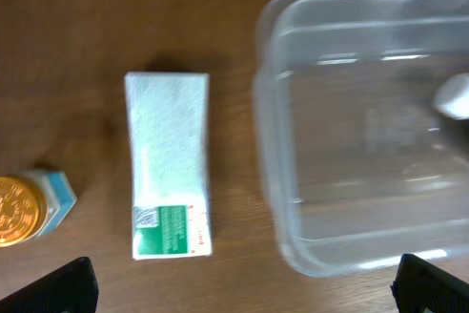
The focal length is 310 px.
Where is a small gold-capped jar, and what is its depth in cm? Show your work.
Position in the image: (5, 210)
Edges: (8, 174), (30, 238)
Span in the image = √((30 - 8)² + (238 - 174)²) = 68 px
Physical span ≈ 3.7 cm
Distance = focal length × physical span / span in the image = 310 × 3.7 / 68 = 16.9 cm
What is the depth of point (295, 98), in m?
0.24
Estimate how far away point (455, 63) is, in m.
0.26
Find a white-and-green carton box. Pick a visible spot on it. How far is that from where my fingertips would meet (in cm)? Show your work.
Where the fingertips would meet: pixel (245, 272), depth ≈ 9.5 cm
White-and-green carton box: pixel (169, 162), depth ≈ 19.8 cm
Ahead = object depth - fingertip depth = 19.8 - 9.5 = 10.3 cm
Right of the fingertips ≈ -5.0 cm
Down from the fingertips ≈ -3.4 cm
Straight-line distance = √(ahead² + right² + down²) = √(10.3² + (-5.0)² + (-3.4)²) = 11.9 cm
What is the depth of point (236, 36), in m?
0.23
